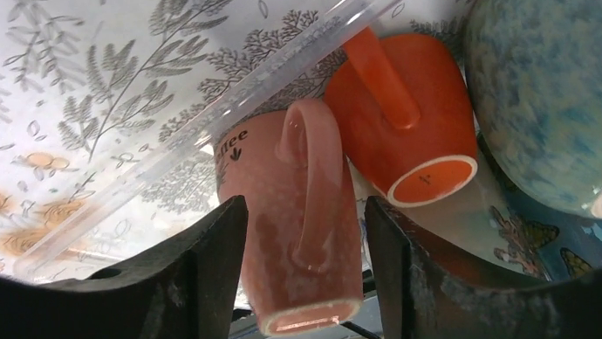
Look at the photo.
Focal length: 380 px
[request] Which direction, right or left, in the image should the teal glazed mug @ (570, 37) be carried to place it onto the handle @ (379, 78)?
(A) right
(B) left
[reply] (B) left
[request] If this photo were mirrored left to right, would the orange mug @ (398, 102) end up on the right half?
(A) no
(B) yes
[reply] (A) no
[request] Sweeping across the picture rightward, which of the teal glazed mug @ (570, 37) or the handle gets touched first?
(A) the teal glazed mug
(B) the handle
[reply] (B) the handle
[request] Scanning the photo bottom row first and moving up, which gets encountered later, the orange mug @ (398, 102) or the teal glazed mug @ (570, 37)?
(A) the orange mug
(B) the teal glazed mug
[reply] (B) the teal glazed mug
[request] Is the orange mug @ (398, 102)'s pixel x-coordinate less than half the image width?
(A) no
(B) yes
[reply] (A) no
